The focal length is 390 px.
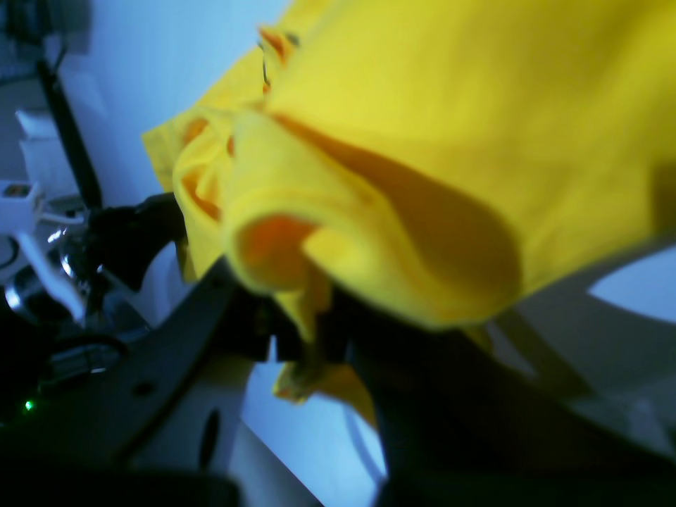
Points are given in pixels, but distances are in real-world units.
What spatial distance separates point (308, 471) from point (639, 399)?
285 mm

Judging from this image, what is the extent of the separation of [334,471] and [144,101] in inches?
18.91

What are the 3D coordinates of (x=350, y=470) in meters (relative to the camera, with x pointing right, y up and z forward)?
(0.008, -0.160, 0.286)

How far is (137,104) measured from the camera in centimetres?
50.8

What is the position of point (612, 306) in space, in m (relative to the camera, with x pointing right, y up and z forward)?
(0.090, -0.018, 0.134)

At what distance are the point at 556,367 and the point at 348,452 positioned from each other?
18.2 cm

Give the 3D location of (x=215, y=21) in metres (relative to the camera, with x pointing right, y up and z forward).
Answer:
(-0.097, 0.183, 0.296)

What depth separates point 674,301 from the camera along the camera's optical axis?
121 millimetres

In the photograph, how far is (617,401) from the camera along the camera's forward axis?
0.139m

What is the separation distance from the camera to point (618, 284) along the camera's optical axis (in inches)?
5.18

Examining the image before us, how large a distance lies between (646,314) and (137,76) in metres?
0.563

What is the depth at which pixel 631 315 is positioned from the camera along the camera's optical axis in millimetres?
131

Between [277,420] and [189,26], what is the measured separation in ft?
1.232

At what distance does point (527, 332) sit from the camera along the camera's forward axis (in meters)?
0.158

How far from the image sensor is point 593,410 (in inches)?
5.74

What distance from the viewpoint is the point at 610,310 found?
0.443ft

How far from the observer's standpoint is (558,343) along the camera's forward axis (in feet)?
0.494

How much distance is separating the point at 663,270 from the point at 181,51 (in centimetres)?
39.7
